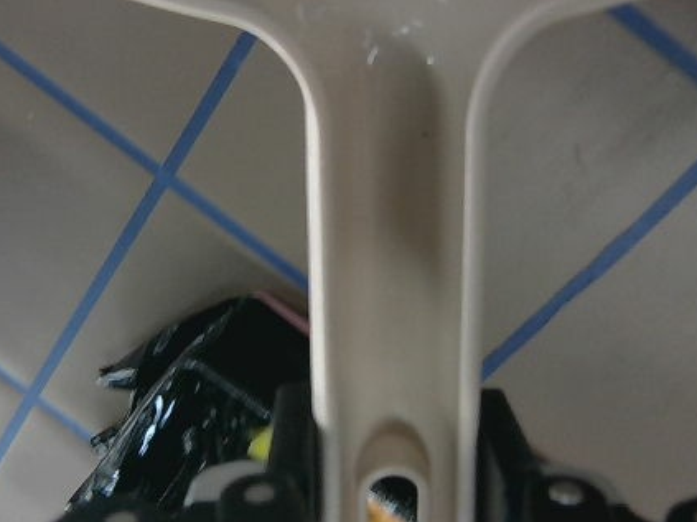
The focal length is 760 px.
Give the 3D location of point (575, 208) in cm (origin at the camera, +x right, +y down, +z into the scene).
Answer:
(12.5, -2.9, 42.2)

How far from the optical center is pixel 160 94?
0.45 metres

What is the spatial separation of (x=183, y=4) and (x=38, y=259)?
0.42 meters

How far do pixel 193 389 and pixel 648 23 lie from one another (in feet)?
1.04

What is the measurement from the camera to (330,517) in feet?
0.47

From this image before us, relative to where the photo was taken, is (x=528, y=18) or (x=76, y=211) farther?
(x=76, y=211)

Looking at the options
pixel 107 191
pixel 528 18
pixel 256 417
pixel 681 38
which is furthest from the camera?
pixel 107 191

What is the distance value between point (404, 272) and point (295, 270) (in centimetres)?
33.6

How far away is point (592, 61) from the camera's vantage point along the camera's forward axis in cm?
39.3

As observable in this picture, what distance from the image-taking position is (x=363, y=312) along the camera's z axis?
144mm

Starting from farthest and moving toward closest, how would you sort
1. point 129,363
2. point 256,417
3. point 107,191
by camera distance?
point 129,363 > point 107,191 > point 256,417

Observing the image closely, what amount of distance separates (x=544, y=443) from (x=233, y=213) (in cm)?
24.2

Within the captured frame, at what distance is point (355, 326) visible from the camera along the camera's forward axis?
14.4 centimetres

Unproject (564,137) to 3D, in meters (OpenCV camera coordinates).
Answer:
(0.115, -0.066, 0.409)

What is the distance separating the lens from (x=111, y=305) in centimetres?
51.7

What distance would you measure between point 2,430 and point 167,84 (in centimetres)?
31.4

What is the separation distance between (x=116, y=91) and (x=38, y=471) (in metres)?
0.31

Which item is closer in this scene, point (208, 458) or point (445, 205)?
point (445, 205)

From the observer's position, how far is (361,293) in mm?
144

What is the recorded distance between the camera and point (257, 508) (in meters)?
0.10

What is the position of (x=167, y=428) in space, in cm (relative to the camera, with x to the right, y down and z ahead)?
(-10.9, 10.1, 45.7)

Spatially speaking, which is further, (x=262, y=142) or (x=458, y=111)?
(x=262, y=142)

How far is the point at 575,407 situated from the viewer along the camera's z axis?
467 mm
